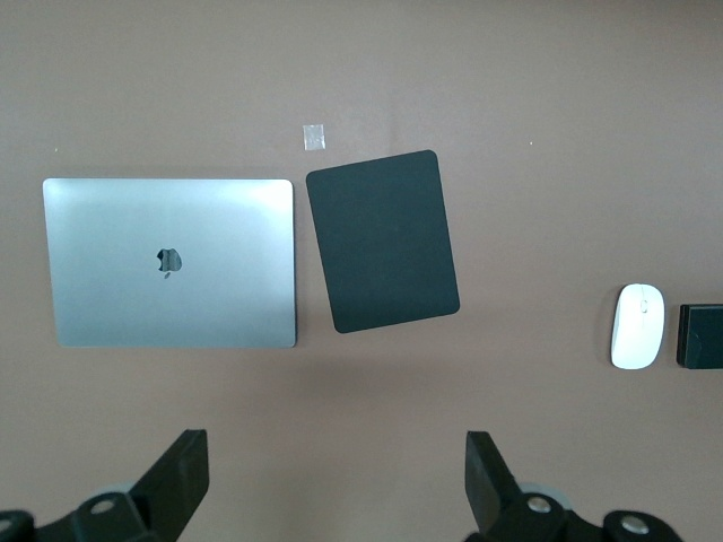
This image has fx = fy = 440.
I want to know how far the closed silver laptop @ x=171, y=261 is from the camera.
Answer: Looks like 0.540 metres.
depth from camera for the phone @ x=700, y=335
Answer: The camera is 0.565 metres from the phone @ x=700, y=335.
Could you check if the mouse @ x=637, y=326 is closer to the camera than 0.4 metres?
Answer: No.
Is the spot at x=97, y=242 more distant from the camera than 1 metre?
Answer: No.
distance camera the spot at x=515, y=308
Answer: 0.564 metres or so.
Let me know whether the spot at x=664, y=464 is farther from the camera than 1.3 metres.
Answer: No.
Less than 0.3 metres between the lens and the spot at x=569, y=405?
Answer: No.
